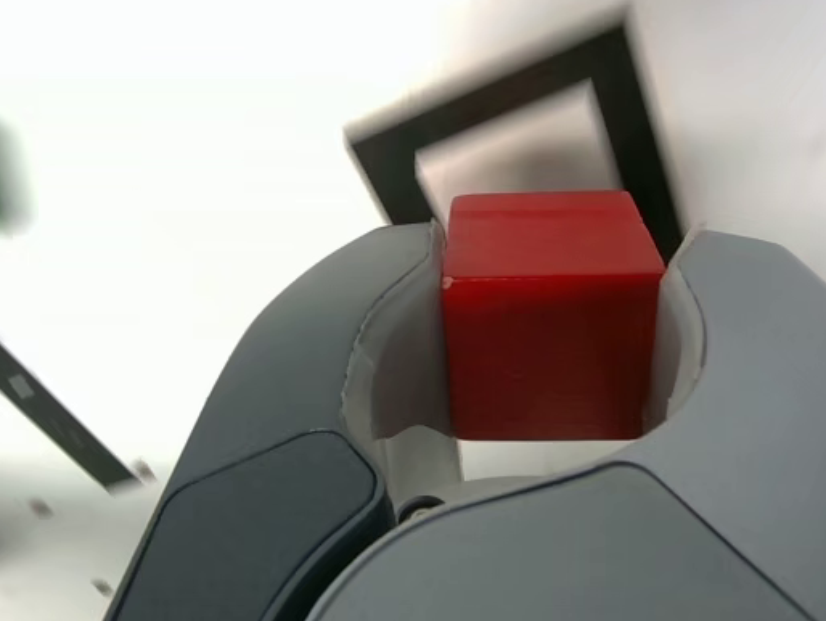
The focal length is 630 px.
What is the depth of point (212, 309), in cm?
24.8
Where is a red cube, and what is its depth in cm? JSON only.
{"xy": [552, 275], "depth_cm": 10.8}
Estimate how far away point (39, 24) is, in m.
0.19
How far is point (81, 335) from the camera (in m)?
0.26
